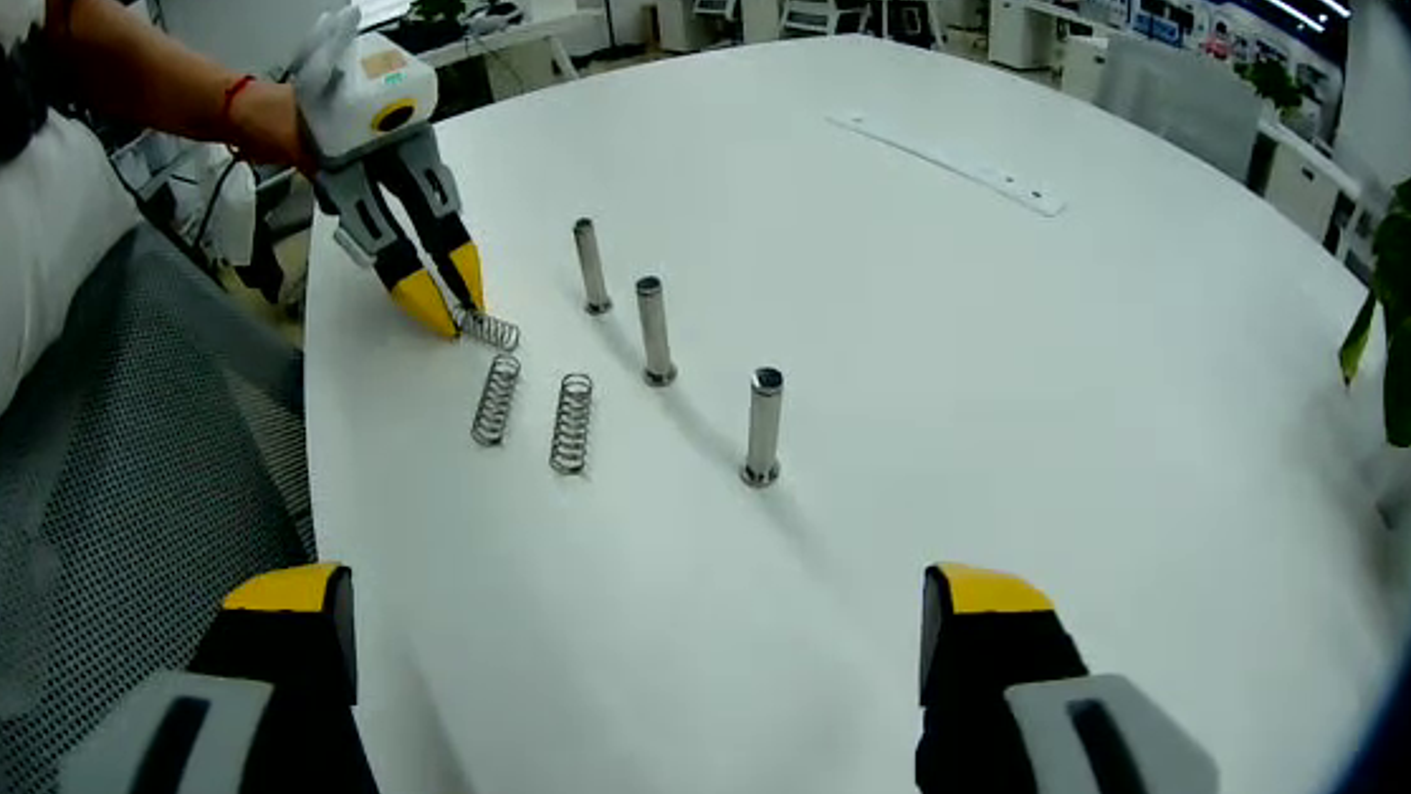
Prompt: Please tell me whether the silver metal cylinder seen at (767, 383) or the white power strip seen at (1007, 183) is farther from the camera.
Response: The white power strip

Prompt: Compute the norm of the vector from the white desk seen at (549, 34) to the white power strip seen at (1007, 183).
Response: 2129 mm

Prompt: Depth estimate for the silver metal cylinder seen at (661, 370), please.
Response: 266 mm

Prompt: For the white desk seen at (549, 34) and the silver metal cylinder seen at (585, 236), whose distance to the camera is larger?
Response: The white desk

